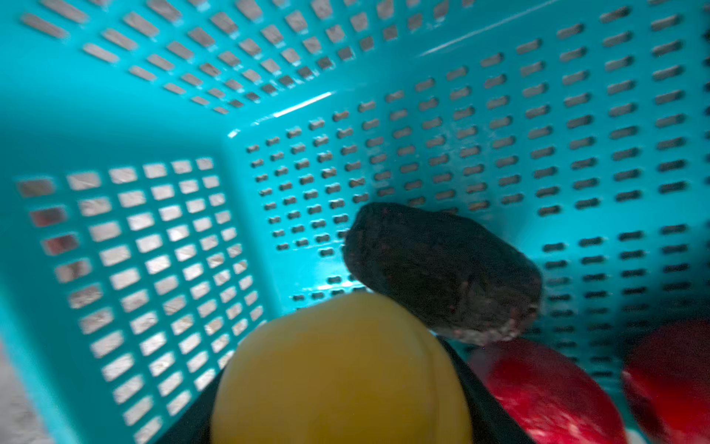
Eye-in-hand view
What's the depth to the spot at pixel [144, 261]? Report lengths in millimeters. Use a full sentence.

Seen from the camera, the spot at pixel [144, 261] lies at a depth of 119 mm.

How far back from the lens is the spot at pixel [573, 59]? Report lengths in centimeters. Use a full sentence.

In this image, the depth of the spot at pixel [573, 59] is roughly 10.7 cm.

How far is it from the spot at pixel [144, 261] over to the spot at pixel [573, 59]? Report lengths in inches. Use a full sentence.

Measured in 3D, the distance from the spot at pixel [144, 261] to the spot at pixel [573, 59] is 8.4 in.

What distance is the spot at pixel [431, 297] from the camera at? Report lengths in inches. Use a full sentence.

The estimated depth of the spot at pixel [431, 297] from the camera is 3.9 in.

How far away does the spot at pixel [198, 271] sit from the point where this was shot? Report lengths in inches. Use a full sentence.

Seen from the camera, the spot at pixel [198, 271] lies at a depth of 5.5 in.

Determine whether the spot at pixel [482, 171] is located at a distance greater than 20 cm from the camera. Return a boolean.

False

